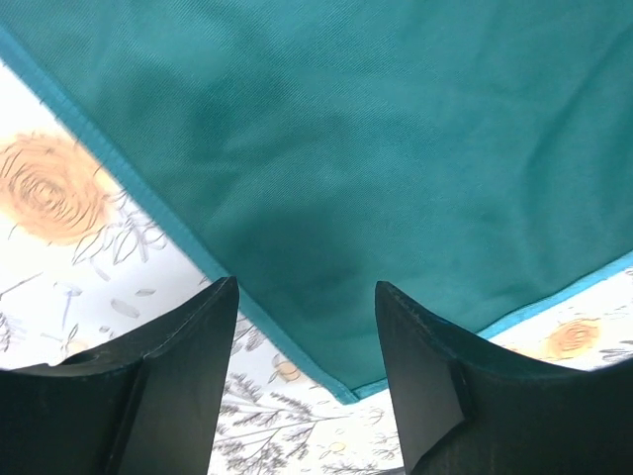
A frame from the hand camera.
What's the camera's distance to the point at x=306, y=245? About 16.0 cm.
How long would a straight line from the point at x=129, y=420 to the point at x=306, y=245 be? About 10.6 cm.
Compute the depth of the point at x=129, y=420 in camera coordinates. About 6.1 cm.
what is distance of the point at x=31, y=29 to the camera About 11.9 cm.
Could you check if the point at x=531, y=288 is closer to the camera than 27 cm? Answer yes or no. Yes.
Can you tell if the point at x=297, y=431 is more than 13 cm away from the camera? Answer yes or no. Yes.
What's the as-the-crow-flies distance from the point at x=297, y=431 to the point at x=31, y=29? About 21.2 cm.
